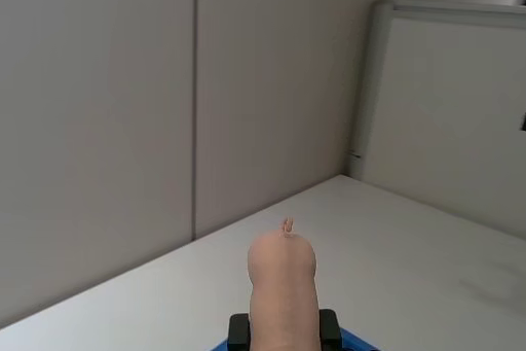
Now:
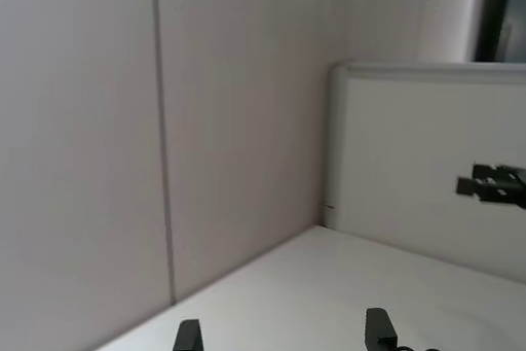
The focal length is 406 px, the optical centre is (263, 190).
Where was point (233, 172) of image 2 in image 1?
[263, 110]
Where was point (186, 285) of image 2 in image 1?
[207, 222]
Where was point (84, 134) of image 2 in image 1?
[112, 51]
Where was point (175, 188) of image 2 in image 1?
[202, 121]
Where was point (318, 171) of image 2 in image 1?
[348, 118]
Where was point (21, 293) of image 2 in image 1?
[43, 215]
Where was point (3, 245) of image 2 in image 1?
[26, 163]
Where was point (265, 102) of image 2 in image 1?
[301, 36]
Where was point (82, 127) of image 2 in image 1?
[110, 43]
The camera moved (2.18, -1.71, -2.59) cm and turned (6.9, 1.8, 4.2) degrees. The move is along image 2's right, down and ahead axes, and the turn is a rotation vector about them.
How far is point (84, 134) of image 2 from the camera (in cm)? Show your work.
In image 1: (112, 51)
Lens distortion: small
Without the rotation = (112, 51) rotated by (-6.9, -1.8, -4.2) degrees = (94, 114)
Disparity in y = 114 - 134 = -20 px
Pixels from centre = 114 - 190 = -76 px
Depth = (focal length * move down - pixels from centre * move ahead) / disparity = (406 * (-1.71) - (-76) * (-2.59)) / (-20) = (-694.26 - 196.84) / (-20) = -891.1 / (-20) = 44.6 cm
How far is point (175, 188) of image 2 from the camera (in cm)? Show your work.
In image 1: (202, 121)
Lens distortion: small
Without the rotation = (202, 121) rotated by (-6.9, -1.8, -4.2) degrees = (187, 175)
Disparity in y = 175 - 188 = -13 px
Pixels from centre = 175 - 190 = -15 px
Depth = (focal length * move down - pixels from centre * move ahead) / disparity = (406 * (-1.71) - (-15) * (-2.59)) / (-13) = (-694.26 - 38.85) / (-13) = -733.11 / (-13) = 56.4 cm
